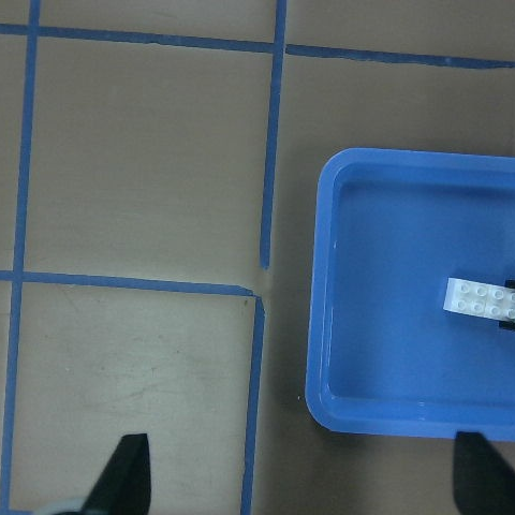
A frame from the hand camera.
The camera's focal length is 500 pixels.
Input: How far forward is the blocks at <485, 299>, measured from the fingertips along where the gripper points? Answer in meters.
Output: ~0.318 meters
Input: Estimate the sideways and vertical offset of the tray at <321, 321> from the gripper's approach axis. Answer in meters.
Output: right 0.037 meters, then down 0.035 meters
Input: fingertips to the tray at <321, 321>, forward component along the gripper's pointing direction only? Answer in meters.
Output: ~0.303 meters
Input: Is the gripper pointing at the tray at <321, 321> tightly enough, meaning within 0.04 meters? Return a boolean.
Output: false
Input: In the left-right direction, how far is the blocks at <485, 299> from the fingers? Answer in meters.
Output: right 0.196 meters
